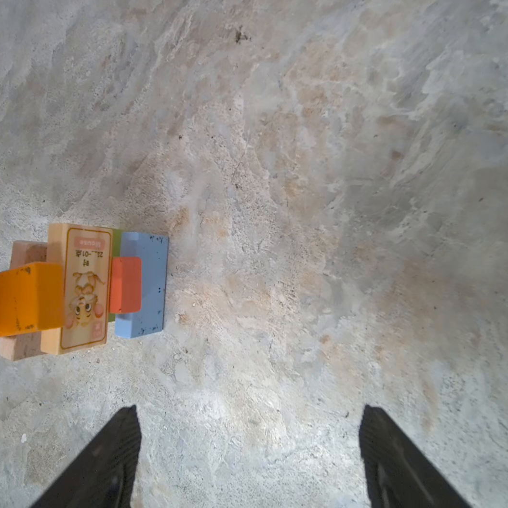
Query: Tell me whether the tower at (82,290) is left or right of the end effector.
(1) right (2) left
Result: 2
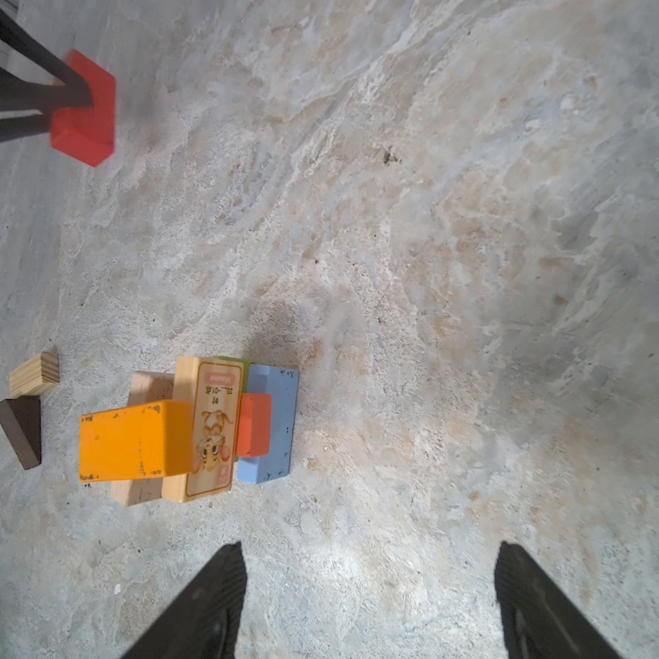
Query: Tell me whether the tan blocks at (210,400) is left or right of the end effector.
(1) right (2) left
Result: 2
